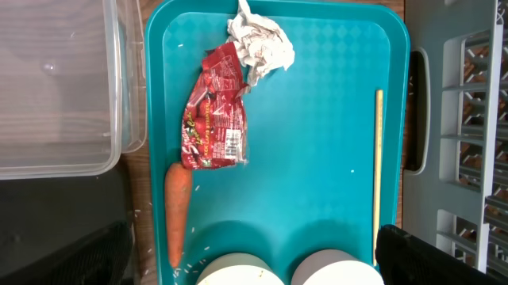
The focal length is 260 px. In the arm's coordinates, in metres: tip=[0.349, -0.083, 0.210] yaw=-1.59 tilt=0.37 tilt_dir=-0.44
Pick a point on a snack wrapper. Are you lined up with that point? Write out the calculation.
Snack wrapper: pixel (214, 122)
Where the gripper would land: (226, 152)
Gap right in the image ≈ -0.014 m
Gap up in the image ≈ 0.034 m
Image right, in the arm's axes = (cos(yaw), sin(yaw)) = (cos(-1.59), sin(-1.59)) = (-0.019, -1.000)
Image up, in the arm's axes = (-sin(yaw), cos(yaw)) = (1.000, -0.019)
Move = gap right × image right + gap up × image up = -0.014 × (-0.019, -1.000) + 0.034 × (1.000, -0.019) = (0.034, 0.013) m
Goal = tip + move = (0.349, -0.083) + (0.034, 0.013) = (0.383, -0.070) m
Distance to move = √(0.034² + 0.013²) = 0.036 m
Lined up (within 0.02 m)? 0.036 ≥ 0.02, so no
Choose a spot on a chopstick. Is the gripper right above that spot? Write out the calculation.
Chopstick: pixel (378, 151)
Where the gripper would land: (226, 152)
Gap right in the image ≈ 0.196 m
Gap up in the image ≈ -0.004 m
Image right, in the arm's axes = (cos(yaw), sin(yaw)) = (cos(-1.59), sin(-1.59)) = (-0.019, -1.000)
Image up, in the arm's axes = (-sin(yaw), cos(yaw)) = (1.000, -0.019)
Move = gap right × image right + gap up × image up = 0.196 × (-0.019, -1.000) + (-0.004) × (1.000, -0.019) = (-0.008, -0.196) m
Goal = tip + move = (0.349, -0.083) + (-0.008, -0.196) = (0.341, -0.279) m
Distance to move = √((-0.008)² + (-0.196)²) = 0.196 m
Lined up (within 0.02 m)? 0.196 ≥ 0.02, so no
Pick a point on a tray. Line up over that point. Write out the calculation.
Tray: pixel (279, 208)
Where the gripper would land: (226, 152)
Gap right in the image ≈ 0.067 m
Gap up in the image ≈ -0.076 m
Image right, in the arm's axes = (cos(yaw), sin(yaw)) = (cos(-1.59), sin(-1.59)) = (-0.019, -1.000)
Image up, in the arm's axes = (-sin(yaw), cos(yaw)) = (1.000, -0.019)
Move = gap right × image right + gap up × image up = 0.067 × (-0.019, -1.000) + (-0.076) × (1.000, -0.019) = (-0.077, -0.066) m
Goal = tip + move = (0.349, -0.083) + (-0.077, -0.066) = (0.272, -0.149) m
Distance to move = √((-0.077)² + (-0.066)²) = 0.101 m
Already lined up (within 0.02 m)? 0.101 ≥ 0.02, so no
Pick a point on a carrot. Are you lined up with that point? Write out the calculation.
Carrot: pixel (178, 175)
Where the gripper would land: (226, 152)
Gap right in the image ≈ -0.052 m
Gap up in the image ≈ -0.023 m
Image right, in the arm's axes = (cos(yaw), sin(yaw)) = (cos(-1.59), sin(-1.59)) = (-0.019, -1.000)
Image up, in the arm's axes = (-sin(yaw), cos(yaw)) = (1.000, -0.019)
Move = gap right × image right + gap up × image up = -0.052 × (-0.019, -1.000) + (-0.023) × (1.000, -0.019) = (-0.022, 0.052) m
Goal = tip + move = (0.349, -0.083) + (-0.022, 0.052) = (0.327, -0.031) m
Distance to move = √((-0.022)² + 0.052²) = 0.056 m
Lined up (within 0.02 m)? 0.056 ≥ 0.02, so no
